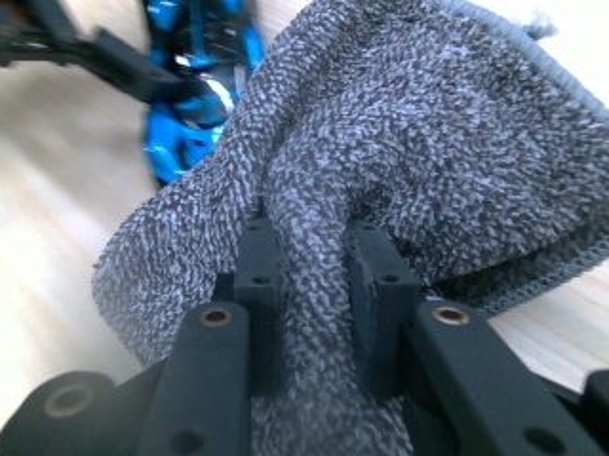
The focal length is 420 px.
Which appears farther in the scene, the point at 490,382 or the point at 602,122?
the point at 602,122

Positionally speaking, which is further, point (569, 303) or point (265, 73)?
point (569, 303)

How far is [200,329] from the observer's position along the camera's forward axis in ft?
0.202

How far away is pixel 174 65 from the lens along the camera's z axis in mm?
205

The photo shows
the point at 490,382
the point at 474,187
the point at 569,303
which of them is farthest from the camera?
the point at 569,303

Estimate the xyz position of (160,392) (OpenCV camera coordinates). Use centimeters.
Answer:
(-1.8, 2.1, 5.1)

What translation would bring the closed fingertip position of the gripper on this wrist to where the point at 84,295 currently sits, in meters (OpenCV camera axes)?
(-0.099, 0.024, 0.067)

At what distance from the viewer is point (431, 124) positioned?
10.0 cm

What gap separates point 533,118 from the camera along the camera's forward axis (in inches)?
3.85

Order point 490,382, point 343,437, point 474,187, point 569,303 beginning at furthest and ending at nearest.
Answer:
point 569,303 > point 474,187 > point 343,437 > point 490,382

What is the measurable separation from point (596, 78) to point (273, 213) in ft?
0.663

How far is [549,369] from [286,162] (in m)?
0.124

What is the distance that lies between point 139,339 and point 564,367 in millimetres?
145

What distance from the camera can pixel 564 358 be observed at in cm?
15.4

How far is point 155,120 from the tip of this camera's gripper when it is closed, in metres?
0.117

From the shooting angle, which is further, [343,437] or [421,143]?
[421,143]

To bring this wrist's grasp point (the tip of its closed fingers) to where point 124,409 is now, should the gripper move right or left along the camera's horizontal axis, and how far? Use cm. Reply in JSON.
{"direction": "left", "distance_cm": 2.5}

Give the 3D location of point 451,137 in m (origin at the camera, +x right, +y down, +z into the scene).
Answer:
(0.034, -0.021, 0.099)

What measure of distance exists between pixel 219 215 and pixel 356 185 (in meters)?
0.032

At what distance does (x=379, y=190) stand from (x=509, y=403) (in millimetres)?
56

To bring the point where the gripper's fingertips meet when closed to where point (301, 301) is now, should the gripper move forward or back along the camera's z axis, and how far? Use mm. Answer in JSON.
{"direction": "back", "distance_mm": 31}

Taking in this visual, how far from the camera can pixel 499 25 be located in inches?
3.95

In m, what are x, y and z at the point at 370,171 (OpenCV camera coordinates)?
(0.015, -0.013, 0.096)

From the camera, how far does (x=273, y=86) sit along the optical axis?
0.104 m

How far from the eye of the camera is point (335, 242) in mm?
88

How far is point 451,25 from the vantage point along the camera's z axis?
104 millimetres

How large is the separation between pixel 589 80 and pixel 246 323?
0.742 ft
